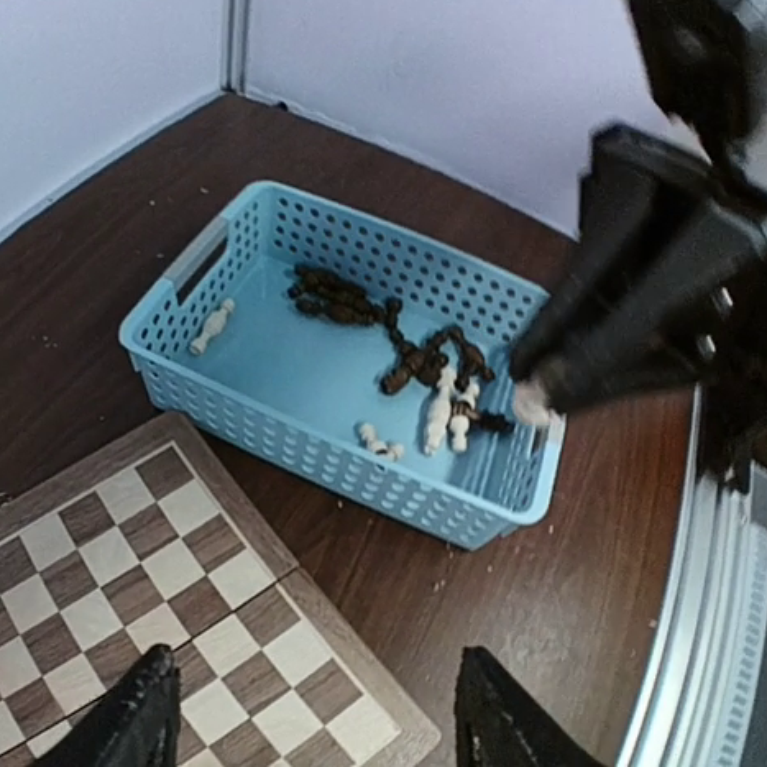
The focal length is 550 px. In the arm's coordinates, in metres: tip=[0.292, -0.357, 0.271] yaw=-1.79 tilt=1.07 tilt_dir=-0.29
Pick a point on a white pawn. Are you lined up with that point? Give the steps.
White pawn: pixel (439, 413)
Where the gripper would land, going straight down: (270, 719)
Offset right in the image: about 0.122 m
Offset up in the image: about 0.224 m
Image right, in the arm's axes = (cos(yaw), sin(yaw)) = (cos(-1.79), sin(-1.79)) = (-0.217, -0.976)
Image up, in the arm's axes = (-sin(yaw), cos(yaw)) = (0.976, -0.217)
Move = offset right * image right + offset up * image up = 0.122 * (-0.217, -0.976) + 0.224 * (0.976, -0.217) = (0.192, -0.168) m
New position = tip + move = (0.292, -0.357) + (0.192, -0.168) = (0.484, -0.525) m
Length of the move = sqrt(0.192^2 + (-0.168)^2) = 0.255 m
Lined up (within 0.02 m)? 0.255 >= 0.02, so no
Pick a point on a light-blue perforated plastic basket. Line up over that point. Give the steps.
Light-blue perforated plastic basket: pixel (283, 385)
Where the gripper would land, going straight down: (270, 719)
Offset right in the image: about 0.001 m
Offset up in the image: about 0.249 m
Image right, in the arm's axes = (cos(yaw), sin(yaw)) = (cos(-1.79), sin(-1.79)) = (-0.217, -0.976)
Image up, in the arm's axes = (-sin(yaw), cos(yaw)) = (0.976, -0.217)
Move = offset right * image right + offset up * image up = 0.001 * (-0.217, -0.976) + 0.249 * (0.976, -0.217) = (0.243, -0.055) m
New position = tip + move = (0.292, -0.357) + (0.243, -0.055) = (0.535, -0.412) m
Length of the move = sqrt(0.243^2 + (-0.055)^2) = 0.249 m
Lined up already (within 0.02 m)? 0.249 >= 0.02, so no
